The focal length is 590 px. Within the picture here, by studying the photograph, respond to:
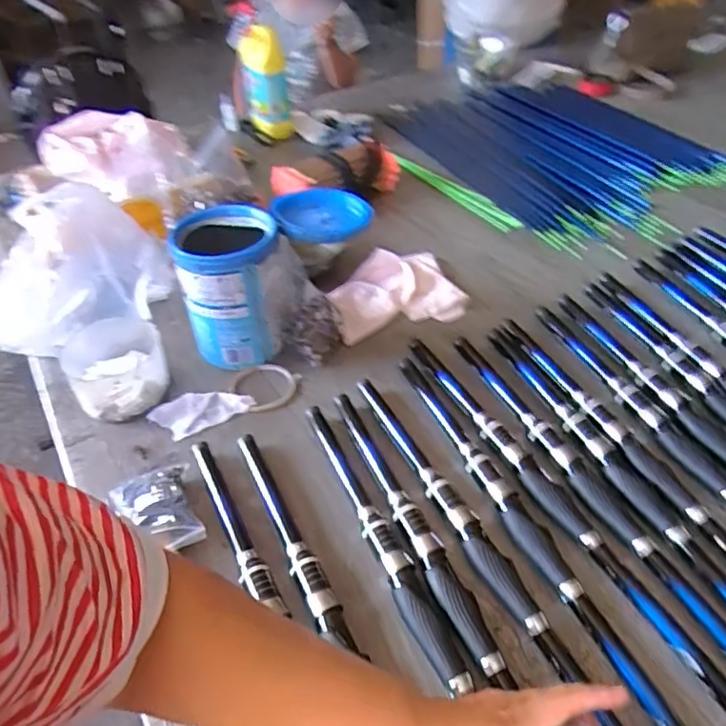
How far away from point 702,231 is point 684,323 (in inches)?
9.70

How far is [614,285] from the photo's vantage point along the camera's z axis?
859 mm

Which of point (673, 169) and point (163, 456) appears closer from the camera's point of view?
point (163, 456)

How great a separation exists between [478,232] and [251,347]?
49.9 cm

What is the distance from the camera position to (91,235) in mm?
804

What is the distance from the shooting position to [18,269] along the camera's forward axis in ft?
2.768

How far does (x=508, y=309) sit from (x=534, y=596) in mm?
434

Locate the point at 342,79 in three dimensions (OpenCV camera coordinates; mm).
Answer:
(-64, -883, 1838)

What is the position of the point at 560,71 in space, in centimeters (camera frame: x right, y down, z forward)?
(51.6, -75.9, 153.9)

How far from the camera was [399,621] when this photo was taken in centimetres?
51.2

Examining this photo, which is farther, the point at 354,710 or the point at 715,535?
the point at 715,535

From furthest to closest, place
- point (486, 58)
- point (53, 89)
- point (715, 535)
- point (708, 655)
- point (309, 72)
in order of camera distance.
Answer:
1. point (309, 72)
2. point (486, 58)
3. point (53, 89)
4. point (715, 535)
5. point (708, 655)

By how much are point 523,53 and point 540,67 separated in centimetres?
26.5

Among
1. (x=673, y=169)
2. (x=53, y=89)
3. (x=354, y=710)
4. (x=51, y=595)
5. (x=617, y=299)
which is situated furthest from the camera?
(x=673, y=169)

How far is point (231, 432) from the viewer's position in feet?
2.329

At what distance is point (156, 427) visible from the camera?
708 mm

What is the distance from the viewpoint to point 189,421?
712 millimetres

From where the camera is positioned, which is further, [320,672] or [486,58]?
[486,58]

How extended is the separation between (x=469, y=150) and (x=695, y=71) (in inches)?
31.94

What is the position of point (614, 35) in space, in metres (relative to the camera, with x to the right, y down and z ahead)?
(0.615, -0.801, 1.445)

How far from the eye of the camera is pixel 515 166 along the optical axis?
1189 mm

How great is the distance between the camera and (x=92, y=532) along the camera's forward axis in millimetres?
319

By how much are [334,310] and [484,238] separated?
14.02 inches
